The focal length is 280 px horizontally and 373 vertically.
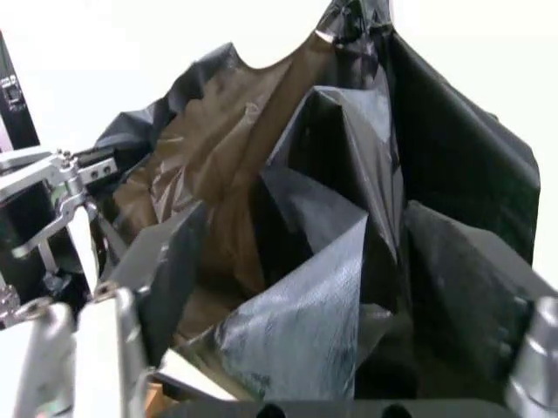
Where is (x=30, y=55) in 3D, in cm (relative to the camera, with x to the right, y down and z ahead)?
(-52.3, -25.0, 60.1)

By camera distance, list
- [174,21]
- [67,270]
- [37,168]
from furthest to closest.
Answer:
[67,270] > [174,21] > [37,168]

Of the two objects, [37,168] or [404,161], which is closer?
[37,168]

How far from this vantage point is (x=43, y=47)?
574mm

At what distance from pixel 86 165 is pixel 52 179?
29 mm

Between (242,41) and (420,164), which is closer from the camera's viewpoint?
(420,164)

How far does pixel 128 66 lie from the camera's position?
0.481 metres

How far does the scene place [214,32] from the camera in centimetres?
39.0

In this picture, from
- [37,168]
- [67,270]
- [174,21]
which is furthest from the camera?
[67,270]

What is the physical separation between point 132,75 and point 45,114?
316mm

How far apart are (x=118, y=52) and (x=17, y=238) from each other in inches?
14.65

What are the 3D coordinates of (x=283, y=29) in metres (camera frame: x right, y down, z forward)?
(0.009, -0.167, 0.346)

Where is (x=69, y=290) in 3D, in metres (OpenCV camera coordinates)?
(-0.752, 0.215, 1.025)

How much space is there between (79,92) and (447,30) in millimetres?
629

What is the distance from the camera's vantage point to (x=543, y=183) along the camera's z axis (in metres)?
0.272

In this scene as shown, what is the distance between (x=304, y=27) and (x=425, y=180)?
0.620 ft

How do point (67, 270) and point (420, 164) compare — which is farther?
point (67, 270)

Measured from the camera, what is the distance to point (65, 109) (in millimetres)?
599

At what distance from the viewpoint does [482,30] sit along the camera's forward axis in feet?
0.863

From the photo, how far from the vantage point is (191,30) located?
0.405 metres

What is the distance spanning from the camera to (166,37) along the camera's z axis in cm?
42.8

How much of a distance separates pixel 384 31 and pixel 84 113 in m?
0.579

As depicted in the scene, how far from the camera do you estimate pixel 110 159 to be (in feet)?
0.800
